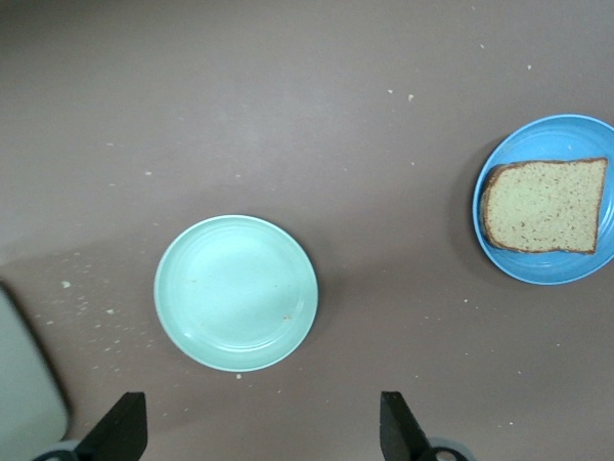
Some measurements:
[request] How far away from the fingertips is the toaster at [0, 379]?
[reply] approximately 42.4 cm
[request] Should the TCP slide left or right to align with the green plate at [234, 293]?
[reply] left
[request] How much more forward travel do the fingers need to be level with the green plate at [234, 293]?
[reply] approximately 33.5 cm
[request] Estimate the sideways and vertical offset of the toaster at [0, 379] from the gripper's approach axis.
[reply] left by 31.3 cm; down by 10.6 cm
